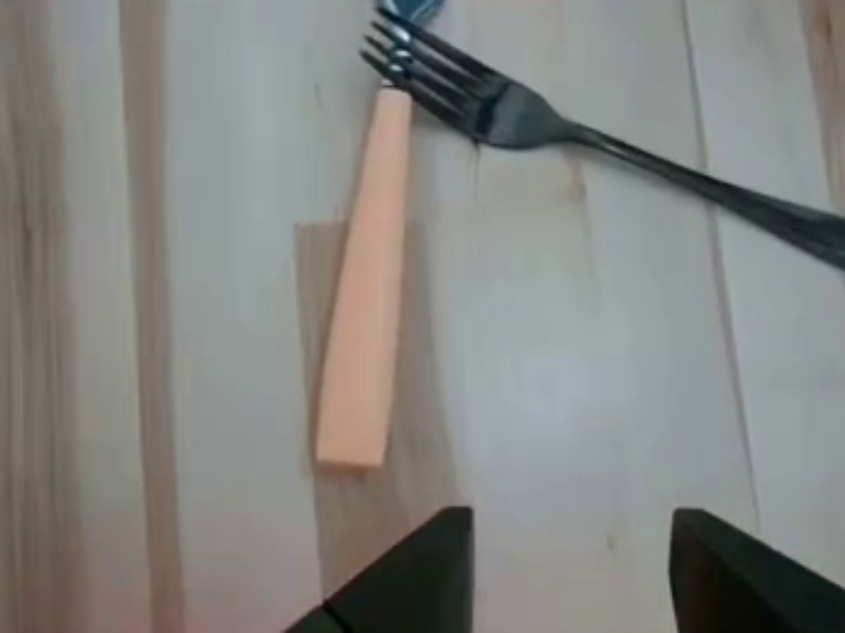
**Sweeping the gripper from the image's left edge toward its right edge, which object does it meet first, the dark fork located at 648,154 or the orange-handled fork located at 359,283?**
the orange-handled fork

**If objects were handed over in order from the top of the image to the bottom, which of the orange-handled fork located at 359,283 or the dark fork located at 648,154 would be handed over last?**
the orange-handled fork

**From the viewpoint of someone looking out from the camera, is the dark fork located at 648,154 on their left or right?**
right

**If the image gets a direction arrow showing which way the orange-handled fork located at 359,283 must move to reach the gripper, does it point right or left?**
right

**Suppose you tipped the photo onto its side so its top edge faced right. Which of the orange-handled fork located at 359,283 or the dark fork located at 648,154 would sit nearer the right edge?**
the dark fork

